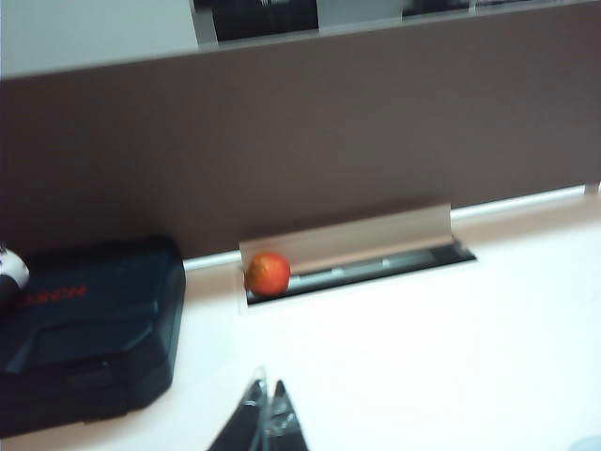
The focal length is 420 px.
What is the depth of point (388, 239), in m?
0.740
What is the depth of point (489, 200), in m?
0.789
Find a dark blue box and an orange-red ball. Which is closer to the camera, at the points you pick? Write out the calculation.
Dark blue box: at (85, 329), depth ≈ 48.7 cm
Orange-red ball: at (268, 272), depth ≈ 64.4 cm
Comparison: 48.7 < 64.4
Answer: dark blue box
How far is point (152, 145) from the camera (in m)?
0.622
